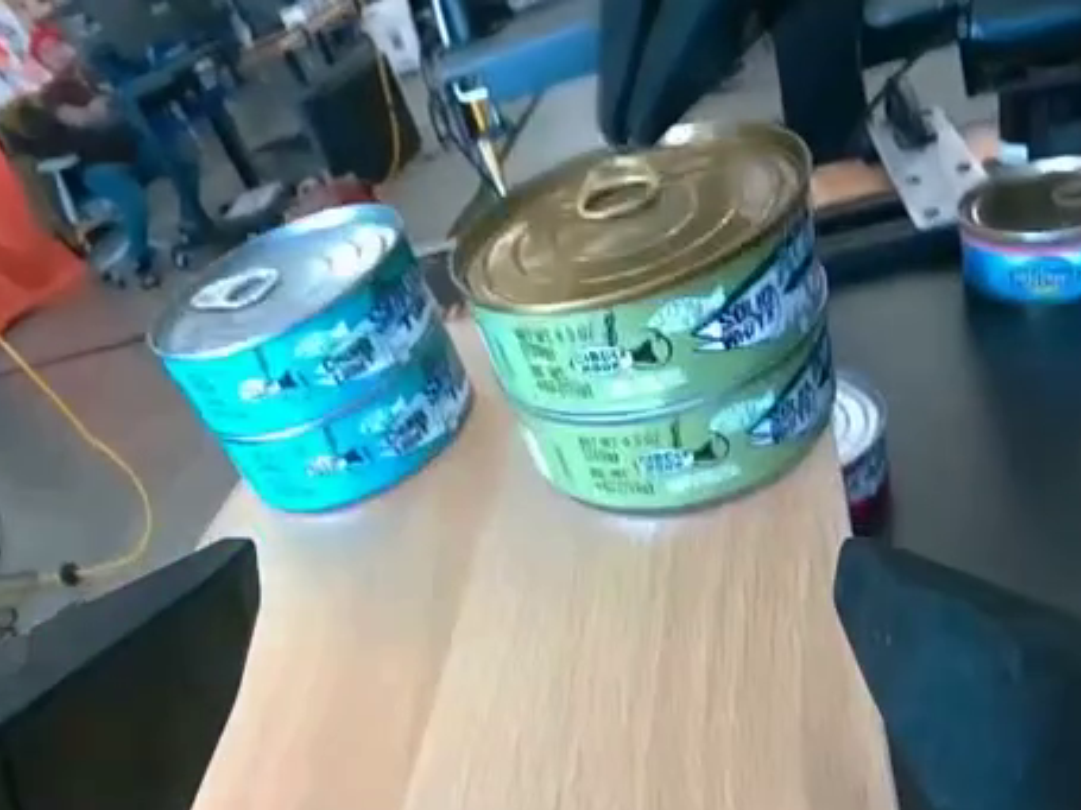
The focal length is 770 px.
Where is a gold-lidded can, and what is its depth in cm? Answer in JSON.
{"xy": [642, 274], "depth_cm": 16.1}
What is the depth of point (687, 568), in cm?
17.4
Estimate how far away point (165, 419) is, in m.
2.858
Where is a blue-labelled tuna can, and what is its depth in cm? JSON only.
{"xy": [1053, 214], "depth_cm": 40.1}
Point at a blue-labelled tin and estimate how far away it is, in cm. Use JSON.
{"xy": [298, 321], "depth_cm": 20.8}
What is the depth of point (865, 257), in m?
0.497
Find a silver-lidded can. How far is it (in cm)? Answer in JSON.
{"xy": [858, 424], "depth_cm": 34.5}
